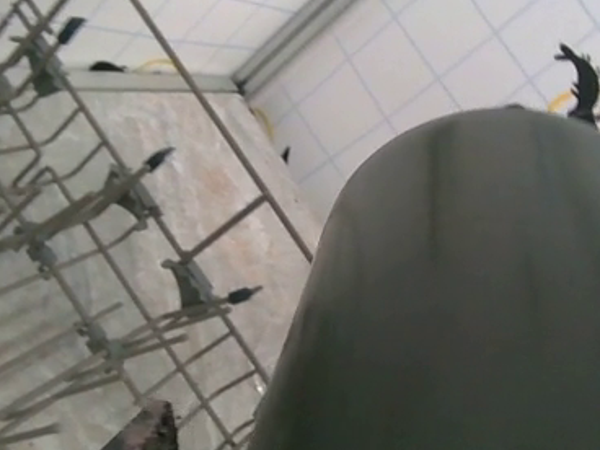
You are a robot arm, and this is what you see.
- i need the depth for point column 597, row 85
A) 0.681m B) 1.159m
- A) 0.681m
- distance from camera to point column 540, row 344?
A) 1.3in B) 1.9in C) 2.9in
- C) 2.9in
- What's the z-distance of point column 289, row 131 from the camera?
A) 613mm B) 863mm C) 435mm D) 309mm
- B) 863mm
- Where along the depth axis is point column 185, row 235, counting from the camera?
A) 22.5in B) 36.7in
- A) 22.5in
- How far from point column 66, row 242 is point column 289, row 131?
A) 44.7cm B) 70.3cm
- A) 44.7cm
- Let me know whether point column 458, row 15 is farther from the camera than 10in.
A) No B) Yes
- B) Yes
